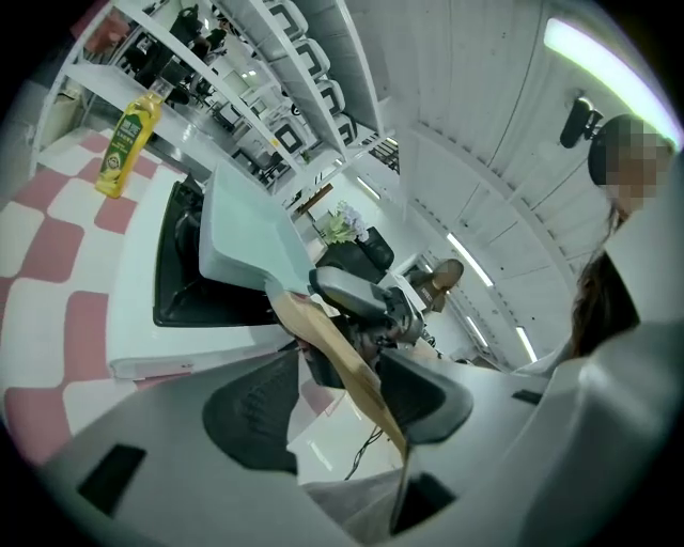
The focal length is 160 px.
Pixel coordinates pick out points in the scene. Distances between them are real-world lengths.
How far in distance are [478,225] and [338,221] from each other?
301.5 cm

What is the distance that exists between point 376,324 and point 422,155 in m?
3.305

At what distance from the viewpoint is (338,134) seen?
40.15 inches

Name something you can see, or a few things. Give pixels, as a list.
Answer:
- handle (343, 359)

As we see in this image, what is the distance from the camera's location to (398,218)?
4567 millimetres

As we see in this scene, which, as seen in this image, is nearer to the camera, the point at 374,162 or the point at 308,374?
the point at 308,374

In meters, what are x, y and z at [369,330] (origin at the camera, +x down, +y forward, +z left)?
(0.067, 0.181, -0.032)

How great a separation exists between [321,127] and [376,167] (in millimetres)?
3709

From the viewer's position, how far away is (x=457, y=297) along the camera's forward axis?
4181 millimetres

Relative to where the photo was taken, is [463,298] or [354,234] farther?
[463,298]

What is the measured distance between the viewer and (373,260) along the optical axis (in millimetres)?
1277

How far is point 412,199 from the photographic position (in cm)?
368.1

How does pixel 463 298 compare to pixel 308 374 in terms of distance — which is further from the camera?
pixel 463 298

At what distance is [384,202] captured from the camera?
4678mm

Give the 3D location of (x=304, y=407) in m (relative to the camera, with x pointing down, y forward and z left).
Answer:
(0.226, 0.221, 0.063)

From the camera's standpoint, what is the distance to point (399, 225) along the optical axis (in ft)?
14.942

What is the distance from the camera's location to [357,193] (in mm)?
4869

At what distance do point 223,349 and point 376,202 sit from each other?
527.6 cm
